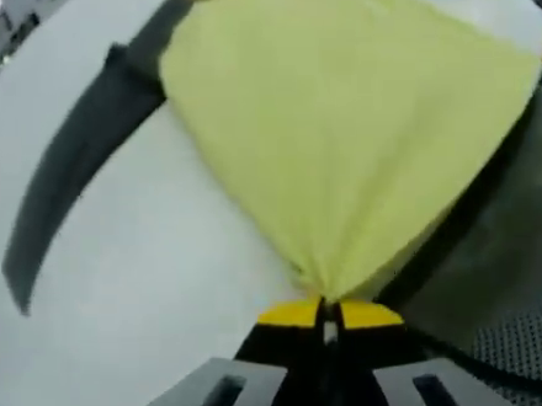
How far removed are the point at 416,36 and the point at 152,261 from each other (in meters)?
0.309

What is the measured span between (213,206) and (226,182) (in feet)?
0.057

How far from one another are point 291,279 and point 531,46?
485 mm

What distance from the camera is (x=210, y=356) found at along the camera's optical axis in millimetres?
142

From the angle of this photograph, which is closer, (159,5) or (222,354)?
(222,354)

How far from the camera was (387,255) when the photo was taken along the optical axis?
12.6 cm

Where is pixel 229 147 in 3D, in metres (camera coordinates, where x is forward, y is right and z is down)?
(0.178, -0.029, -0.038)

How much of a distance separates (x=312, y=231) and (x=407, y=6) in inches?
11.68

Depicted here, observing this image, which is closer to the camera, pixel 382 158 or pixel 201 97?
pixel 382 158

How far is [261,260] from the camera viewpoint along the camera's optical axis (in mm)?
157

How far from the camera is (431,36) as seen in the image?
19.4 cm

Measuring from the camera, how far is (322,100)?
0.179 metres

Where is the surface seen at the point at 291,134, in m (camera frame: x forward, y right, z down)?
(0.173, 0.013, -0.046)

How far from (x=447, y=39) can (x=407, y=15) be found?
57 mm

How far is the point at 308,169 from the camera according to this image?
16.1cm

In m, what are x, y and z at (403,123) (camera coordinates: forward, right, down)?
(0.160, 0.091, -0.056)

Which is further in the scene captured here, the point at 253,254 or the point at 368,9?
the point at 368,9

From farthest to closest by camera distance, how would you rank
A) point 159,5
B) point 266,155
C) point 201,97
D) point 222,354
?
point 159,5 > point 201,97 > point 266,155 > point 222,354

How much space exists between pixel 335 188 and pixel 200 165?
9.7cm

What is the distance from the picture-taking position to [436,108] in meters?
0.160

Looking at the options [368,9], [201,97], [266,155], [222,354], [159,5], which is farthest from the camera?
[159,5]

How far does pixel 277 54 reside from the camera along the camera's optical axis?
0.669 feet

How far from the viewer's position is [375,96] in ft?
0.568
